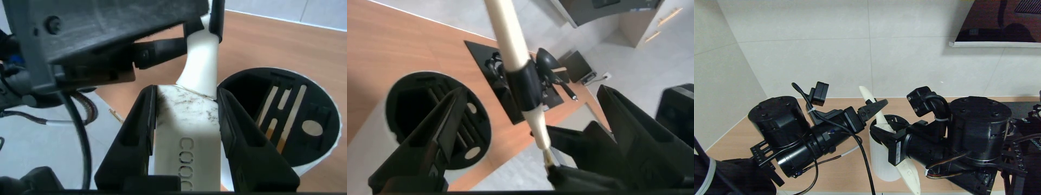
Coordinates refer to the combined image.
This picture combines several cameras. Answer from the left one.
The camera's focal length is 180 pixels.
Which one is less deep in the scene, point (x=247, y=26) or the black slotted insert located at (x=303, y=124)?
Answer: black slotted insert located at (x=303, y=124)
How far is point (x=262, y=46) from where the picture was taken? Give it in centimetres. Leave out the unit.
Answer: 58.3
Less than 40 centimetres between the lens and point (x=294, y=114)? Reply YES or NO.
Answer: YES
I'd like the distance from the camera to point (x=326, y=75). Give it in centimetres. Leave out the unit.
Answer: 46.0
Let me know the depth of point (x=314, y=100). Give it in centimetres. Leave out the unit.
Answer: 21.6
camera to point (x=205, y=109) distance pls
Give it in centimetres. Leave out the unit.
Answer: 12.0
